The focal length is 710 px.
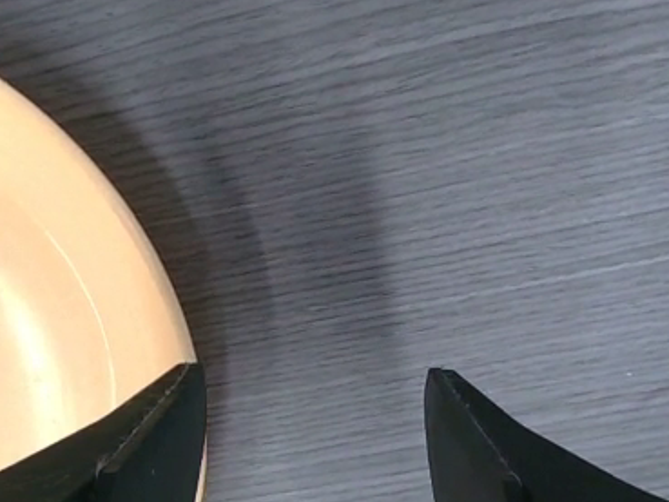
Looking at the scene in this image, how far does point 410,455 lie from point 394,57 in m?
0.107

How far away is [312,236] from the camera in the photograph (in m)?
0.185

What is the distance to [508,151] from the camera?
0.179 metres

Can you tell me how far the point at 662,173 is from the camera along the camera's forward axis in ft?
0.586

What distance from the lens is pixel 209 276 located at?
18.8 cm

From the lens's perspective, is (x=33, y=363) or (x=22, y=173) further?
(x=33, y=363)

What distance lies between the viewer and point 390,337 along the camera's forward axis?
0.190 m

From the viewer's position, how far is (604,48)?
0.569 ft

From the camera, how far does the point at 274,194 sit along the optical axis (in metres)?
0.183

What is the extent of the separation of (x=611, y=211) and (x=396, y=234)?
5.5 centimetres

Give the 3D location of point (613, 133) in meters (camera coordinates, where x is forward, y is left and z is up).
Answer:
(0.177, -0.069, 0.029)

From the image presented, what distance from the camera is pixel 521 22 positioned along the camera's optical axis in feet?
0.568

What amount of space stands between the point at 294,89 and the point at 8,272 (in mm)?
89

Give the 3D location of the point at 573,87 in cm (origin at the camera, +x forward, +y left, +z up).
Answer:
(17.5, -5.8, 3.9)

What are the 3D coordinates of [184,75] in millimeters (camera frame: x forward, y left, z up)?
(178, 37, 43)

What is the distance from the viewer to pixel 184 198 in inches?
7.27

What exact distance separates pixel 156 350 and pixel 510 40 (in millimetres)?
116

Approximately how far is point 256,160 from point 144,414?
0.088 meters

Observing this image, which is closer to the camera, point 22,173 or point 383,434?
point 22,173

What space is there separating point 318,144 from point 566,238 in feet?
0.222
